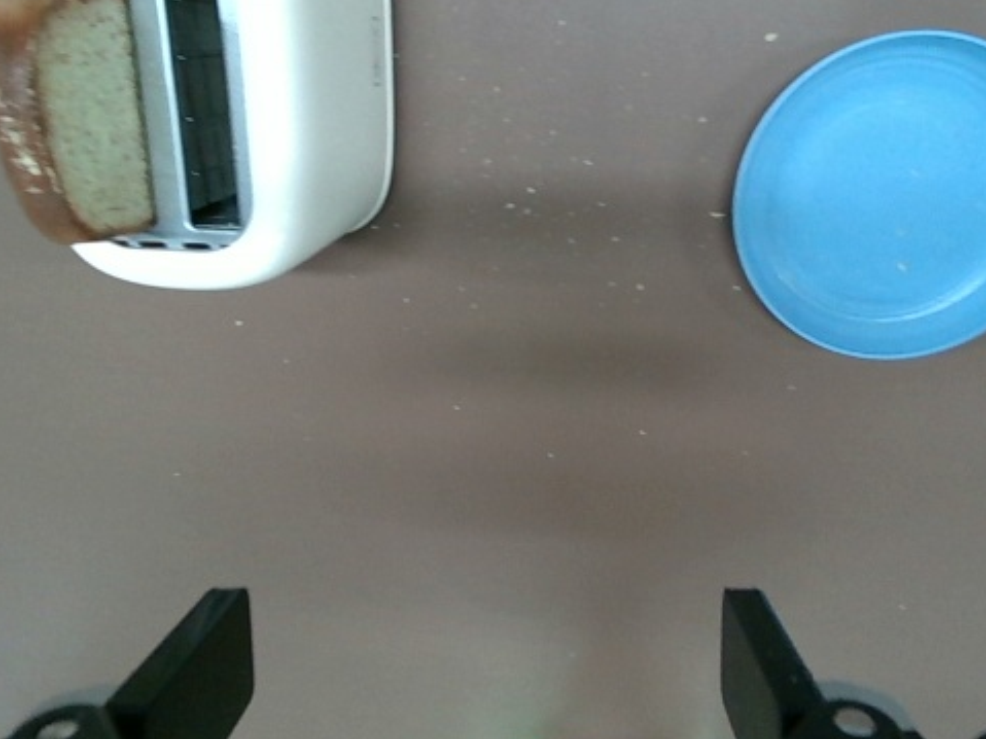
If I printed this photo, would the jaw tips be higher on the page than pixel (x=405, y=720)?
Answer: yes
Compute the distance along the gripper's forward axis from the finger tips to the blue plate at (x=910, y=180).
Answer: 33.4 centimetres
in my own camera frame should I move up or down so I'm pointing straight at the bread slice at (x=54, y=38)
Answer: up
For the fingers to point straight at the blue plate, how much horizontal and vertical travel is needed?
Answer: right 23.7 centimetres and up 10.9 centimetres
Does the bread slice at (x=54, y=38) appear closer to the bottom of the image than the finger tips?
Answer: no
